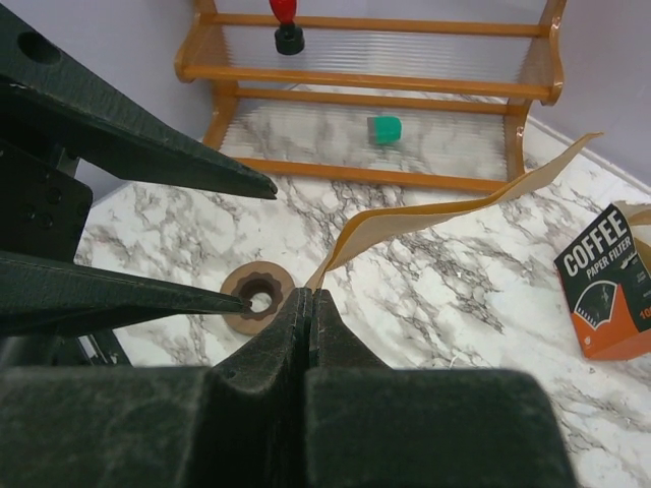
Operator: How much distance separates the camera from pixel (592,71), in m? No need to be exact. Format: JSON
Robot: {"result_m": 0.56}
Operator: Depth of pixel (358,283) from the viewer, in m? No need to be exact. Format: JSON
Robot: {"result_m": 0.54}
Operator: Relative to the camera, is pixel (584,442) farther off than pixel (394,262)? Format: JSON
Robot: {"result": false}
Operator: Which one is less deep in the scene, pixel (390,79) or pixel (313,136)? Format: JSON
Robot: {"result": "pixel (390,79)"}
Operator: I want to know how far pixel (195,89) is from the camera. Give it in m. No need to be exact. Format: JSON
Robot: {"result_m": 0.67}
Operator: Estimate, in the real 3D scene, the distance from pixel (584,442) to pixel (195,89). Give it in m. No need to be exact. Format: JSON
Robot: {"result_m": 0.74}
